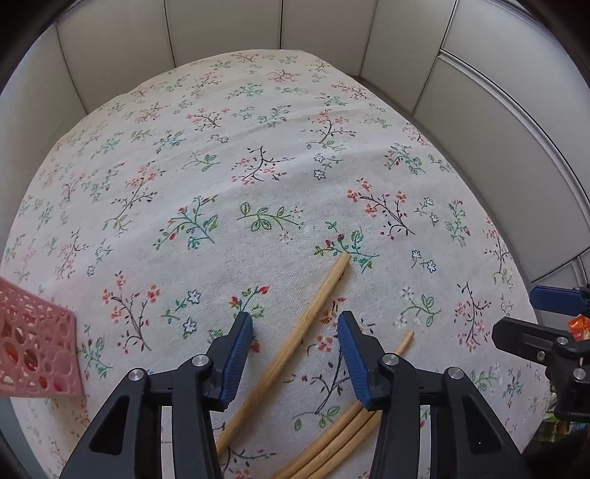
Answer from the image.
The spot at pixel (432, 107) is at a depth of 566 mm.
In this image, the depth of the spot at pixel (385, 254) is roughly 151 mm.
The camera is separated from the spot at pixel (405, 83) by 608 mm.
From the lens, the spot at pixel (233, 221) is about 153 mm away.
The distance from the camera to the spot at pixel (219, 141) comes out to 192 mm.
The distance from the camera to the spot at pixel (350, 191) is 170 mm.
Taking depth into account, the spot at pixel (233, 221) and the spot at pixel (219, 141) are 102 mm apart.
